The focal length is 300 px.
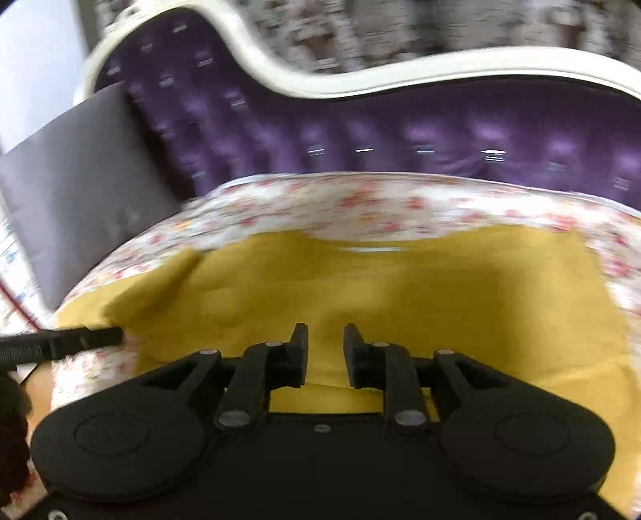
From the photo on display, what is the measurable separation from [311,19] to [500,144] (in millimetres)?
353

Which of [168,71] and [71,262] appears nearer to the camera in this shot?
[71,262]

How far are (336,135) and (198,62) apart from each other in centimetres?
33.8

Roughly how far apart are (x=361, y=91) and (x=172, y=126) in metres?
0.414

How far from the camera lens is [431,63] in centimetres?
31.5

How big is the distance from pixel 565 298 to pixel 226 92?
1.984 feet

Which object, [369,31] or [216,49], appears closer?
[369,31]

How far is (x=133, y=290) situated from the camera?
28.8cm

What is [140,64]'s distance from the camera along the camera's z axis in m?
0.457

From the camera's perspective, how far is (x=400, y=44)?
33.2cm

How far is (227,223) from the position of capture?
427 mm

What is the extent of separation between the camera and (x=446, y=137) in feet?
1.095

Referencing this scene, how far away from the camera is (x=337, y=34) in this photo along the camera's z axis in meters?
0.395

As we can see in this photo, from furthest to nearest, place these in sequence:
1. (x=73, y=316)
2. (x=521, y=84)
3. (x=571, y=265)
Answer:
(x=73, y=316), (x=521, y=84), (x=571, y=265)

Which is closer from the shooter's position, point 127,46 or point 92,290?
point 92,290

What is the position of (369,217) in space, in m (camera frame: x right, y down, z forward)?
(0.051, -0.052, 0.335)

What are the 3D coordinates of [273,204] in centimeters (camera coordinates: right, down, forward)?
(-7.7, -8.7, 43.5)

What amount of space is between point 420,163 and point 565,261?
0.239 m

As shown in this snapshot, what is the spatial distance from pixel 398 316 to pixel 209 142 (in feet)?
1.748

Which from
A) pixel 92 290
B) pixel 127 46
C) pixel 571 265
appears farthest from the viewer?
pixel 127 46

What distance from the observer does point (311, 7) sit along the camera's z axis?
355 mm

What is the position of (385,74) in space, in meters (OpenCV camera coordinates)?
(0.087, -0.270, 0.362)

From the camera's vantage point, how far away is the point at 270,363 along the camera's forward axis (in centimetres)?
8.8
